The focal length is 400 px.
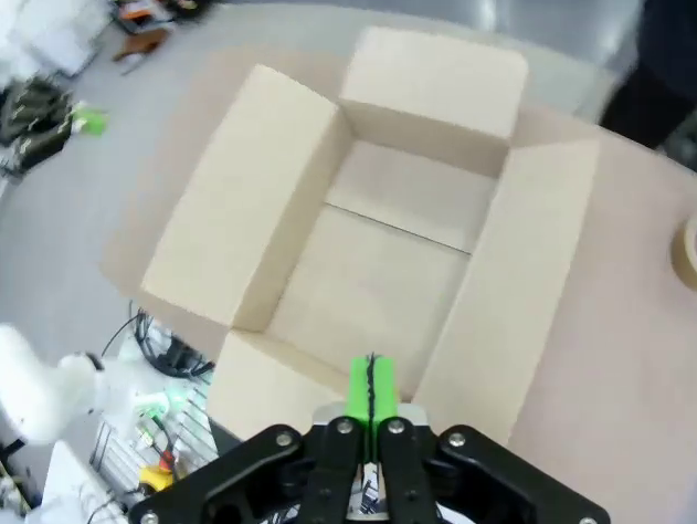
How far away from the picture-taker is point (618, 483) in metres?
0.38

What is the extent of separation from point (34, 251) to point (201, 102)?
2356 millimetres

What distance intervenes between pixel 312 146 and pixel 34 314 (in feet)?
8.37

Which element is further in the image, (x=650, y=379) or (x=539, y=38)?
(x=539, y=38)

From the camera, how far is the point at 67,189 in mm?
2190

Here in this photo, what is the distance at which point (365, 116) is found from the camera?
551 millimetres

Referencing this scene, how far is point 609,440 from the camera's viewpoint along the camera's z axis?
0.41 m

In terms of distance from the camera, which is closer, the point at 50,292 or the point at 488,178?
the point at 488,178

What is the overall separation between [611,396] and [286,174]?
0.53m

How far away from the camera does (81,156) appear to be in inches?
88.16

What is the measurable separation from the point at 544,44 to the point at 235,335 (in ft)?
6.22

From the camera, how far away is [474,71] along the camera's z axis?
0.45m

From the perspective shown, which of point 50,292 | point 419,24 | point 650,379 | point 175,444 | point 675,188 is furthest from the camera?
point 50,292

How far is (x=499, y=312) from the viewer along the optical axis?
370 mm

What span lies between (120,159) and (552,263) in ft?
7.98

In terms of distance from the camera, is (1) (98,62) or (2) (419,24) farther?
(1) (98,62)

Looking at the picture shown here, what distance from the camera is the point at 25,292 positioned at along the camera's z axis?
2.09m

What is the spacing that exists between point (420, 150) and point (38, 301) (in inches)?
103.30

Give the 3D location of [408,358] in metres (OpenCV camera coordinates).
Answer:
(0.080, 0.130, 0.515)

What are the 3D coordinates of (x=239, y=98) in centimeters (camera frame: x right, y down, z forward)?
(-14.5, -21.6, 47.9)

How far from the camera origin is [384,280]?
55.2 cm

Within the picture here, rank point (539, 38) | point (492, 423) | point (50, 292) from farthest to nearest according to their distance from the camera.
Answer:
point (50, 292) → point (539, 38) → point (492, 423)

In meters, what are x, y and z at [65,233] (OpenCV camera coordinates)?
(-1.816, -0.194, 2.073)
